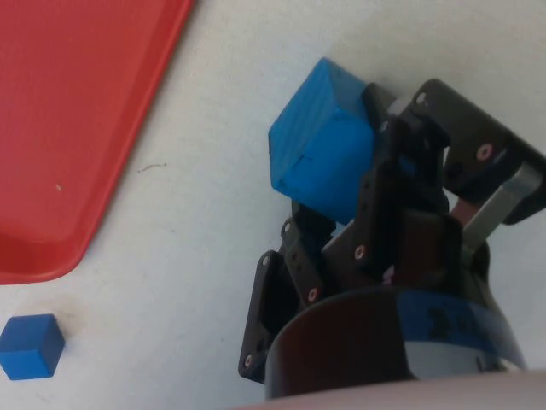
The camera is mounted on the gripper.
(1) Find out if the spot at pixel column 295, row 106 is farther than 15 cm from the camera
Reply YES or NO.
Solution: YES
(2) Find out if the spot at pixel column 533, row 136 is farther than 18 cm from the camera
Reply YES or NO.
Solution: YES
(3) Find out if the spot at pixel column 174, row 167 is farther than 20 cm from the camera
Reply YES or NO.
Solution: YES
